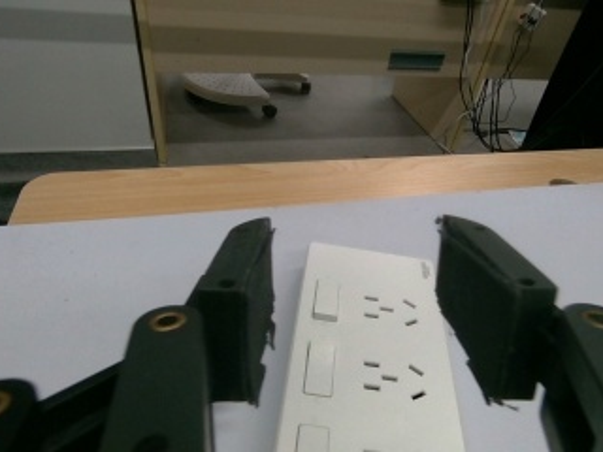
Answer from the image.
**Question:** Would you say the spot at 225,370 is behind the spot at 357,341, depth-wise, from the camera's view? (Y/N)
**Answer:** N.

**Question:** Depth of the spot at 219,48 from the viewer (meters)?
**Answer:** About 1.266 m from the camera.

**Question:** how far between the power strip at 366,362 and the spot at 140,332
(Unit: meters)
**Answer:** Straight line: 0.163 m.

